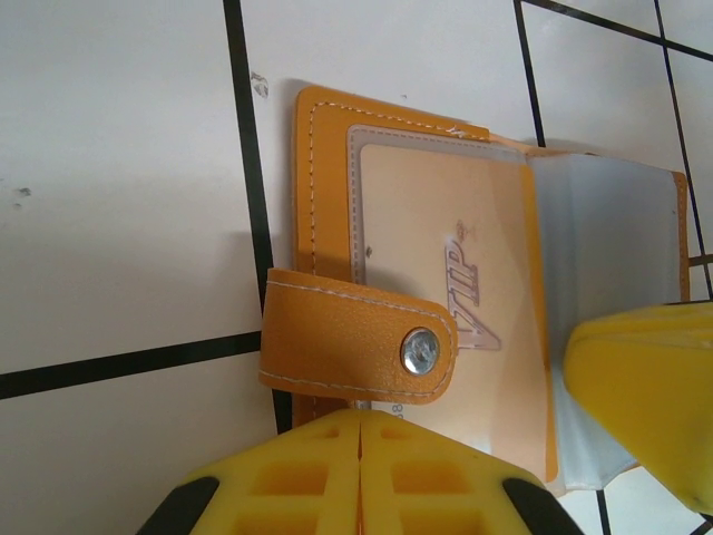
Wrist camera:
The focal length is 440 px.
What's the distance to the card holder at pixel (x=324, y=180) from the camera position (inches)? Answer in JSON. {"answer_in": 3.9}
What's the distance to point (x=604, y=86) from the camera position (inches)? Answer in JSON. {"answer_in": 6.6}
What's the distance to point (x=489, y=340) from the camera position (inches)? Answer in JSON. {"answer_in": 4.3}
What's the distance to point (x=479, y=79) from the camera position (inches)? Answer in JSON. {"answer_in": 5.3}
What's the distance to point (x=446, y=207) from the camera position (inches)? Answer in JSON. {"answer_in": 4.3}
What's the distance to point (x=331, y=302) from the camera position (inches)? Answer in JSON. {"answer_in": 3.2}
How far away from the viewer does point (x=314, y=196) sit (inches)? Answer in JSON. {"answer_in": 3.8}
